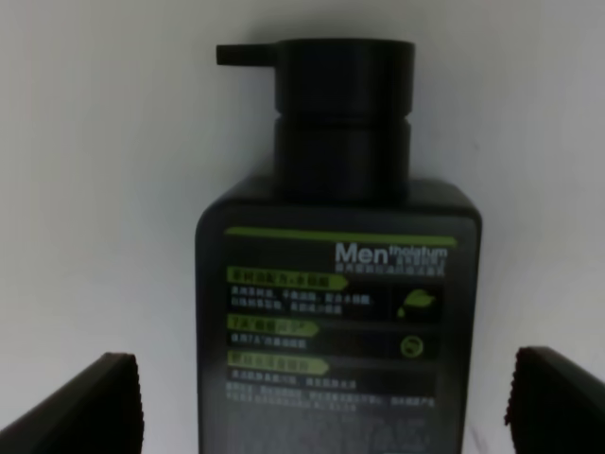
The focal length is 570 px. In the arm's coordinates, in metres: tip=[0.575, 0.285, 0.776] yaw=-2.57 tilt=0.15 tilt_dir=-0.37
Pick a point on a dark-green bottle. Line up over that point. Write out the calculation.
Dark-green bottle: pixel (335, 312)
Going straight down, the gripper lands at: (324, 355)
Gap right in the image ≈ 0.002 m
Gap up in the image ≈ 0.011 m
Image right, in the arm's axes = (cos(yaw), sin(yaw)) = (cos(-2.57), sin(-2.57)) = (-0.841, -0.541)
Image up, in the arm's axes = (-sin(yaw), cos(yaw)) = (0.541, -0.841)
Move = gap right × image right + gap up × image up = 0.002 × (-0.841, -0.541) + 0.011 × (0.541, -0.841) = (0.004, -0.010) m
Target = tip + move = (0.575, 0.285) + (0.004, -0.010) = (0.579, 0.275) m
Length of the move = √(0.004² + (-0.010)²) = 0.011 m
Lined up already (within 0.02 m)? 0.011 < 0.02, so yes
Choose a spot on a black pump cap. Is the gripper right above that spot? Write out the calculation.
Black pump cap: pixel (342, 114)
Going straight down, the gripper lands at: (324, 355)
Gap right in the image ≈ 0.003 m
Gap up in the image ≈ 0.053 m
Image right, in the arm's axes = (cos(yaw), sin(yaw)) = (cos(-2.57), sin(-2.57)) = (-0.841, -0.541)
Image up, in the arm's axes = (-sin(yaw), cos(yaw)) = (0.541, -0.841)
Move = gap right × image right + gap up × image up = 0.003 × (-0.841, -0.541) + 0.053 × (0.541, -0.841) = (0.026, -0.046) m
Target = tip + move = (0.575, 0.285) + (0.026, -0.046) = (0.601, 0.239) m
Length of the move = √(0.026² + (-0.046)²) = 0.053 m
Lined up (within 0.02 m)? 0.053 ≥ 0.02, so no
